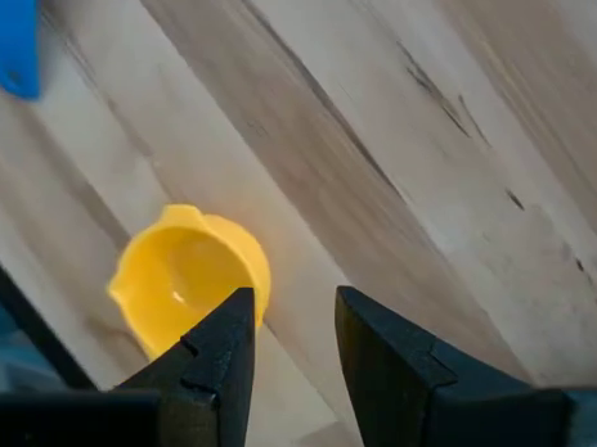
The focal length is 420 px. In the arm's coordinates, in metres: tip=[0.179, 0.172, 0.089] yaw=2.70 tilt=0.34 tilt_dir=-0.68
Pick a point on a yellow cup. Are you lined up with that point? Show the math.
Yellow cup: pixel (193, 257)
Where the gripper would land: (350, 215)
Offset right in the picture ≈ -0.081 m
Offset up in the picture ≈ -0.028 m
Picture right, in the arm's axes = (cos(yaw), sin(yaw)) = (cos(2.70), sin(2.70)) = (-0.904, 0.427)
Picture up, in the arm's axes = (-sin(yaw), cos(yaw)) = (-0.427, -0.904)
Move = offset right · picture right + offset up · picture up = -0.081 · (-0.904, 0.427) + (-0.028) · (-0.427, -0.904) = (0.085, -0.009) m
Goal = tip + move = (0.179, 0.172) + (0.085, -0.009) = (0.264, 0.163) m
Distance to move = √(0.085² + (-0.009)²) = 0.085 m
Lined up (within 0.02 m)? 0.085 ≥ 0.02, so no
